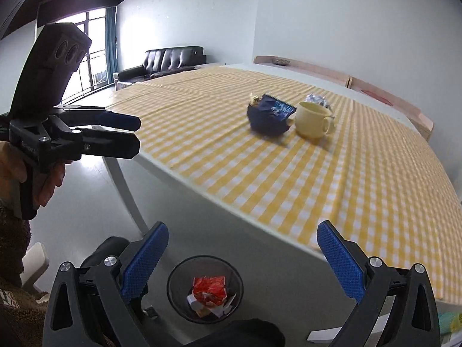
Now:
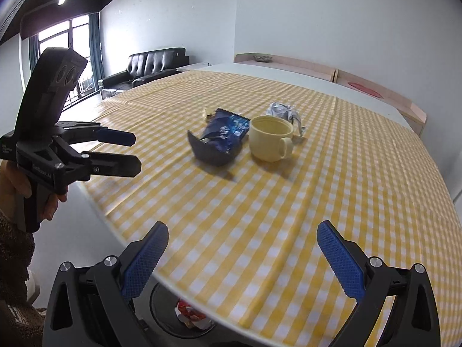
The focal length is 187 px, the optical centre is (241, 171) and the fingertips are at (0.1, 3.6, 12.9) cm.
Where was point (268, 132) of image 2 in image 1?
[315, 111]
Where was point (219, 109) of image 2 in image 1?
[265, 95]
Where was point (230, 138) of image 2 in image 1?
[282, 115]
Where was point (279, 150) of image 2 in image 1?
[322, 127]
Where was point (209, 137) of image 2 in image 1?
[263, 113]
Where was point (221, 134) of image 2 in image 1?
[274, 112]
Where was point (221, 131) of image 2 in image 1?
[272, 110]
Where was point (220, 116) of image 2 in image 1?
[268, 100]
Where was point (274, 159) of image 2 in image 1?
[316, 136]
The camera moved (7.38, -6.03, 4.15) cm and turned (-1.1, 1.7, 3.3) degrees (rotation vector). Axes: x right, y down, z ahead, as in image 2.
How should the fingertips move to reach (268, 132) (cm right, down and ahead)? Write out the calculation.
Match in image 1: (315, 111)
Lens distortion: too large to triangulate
Depth by eye ≈ 29.7 cm
Right of the camera ≈ 4.3 cm
Down from the camera ≈ -6.4 cm
Offset = (right, down, depth) − fingertips = (4.3, -6.4, 29.7) − (0.1, 3.6, 12.9) = (4.2, -10.0, 16.8) cm
If I closed now, would that point be between the fingertips? no
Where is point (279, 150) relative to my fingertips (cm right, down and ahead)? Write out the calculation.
Match in image 1: (322, 127)
Lens distortion: too large to triangulate
Depth by eye ≈ 26.0 cm
Right of the camera = (x − centre x) × depth ÷ focal length = (279 − 241) × 26.0 ÷ 187 = 5.3 cm
Down from the camera = (y − centre y) × depth ÷ focal length = (150 − 171) × 26.0 ÷ 187 = -2.9 cm
Offset = (right, down, depth) − fingertips = (5.3, -2.9, 26.0) − (0.1, 3.6, 12.9) = (5.2, -6.5, 13.1) cm
If I closed now, would that point be between the fingertips? no
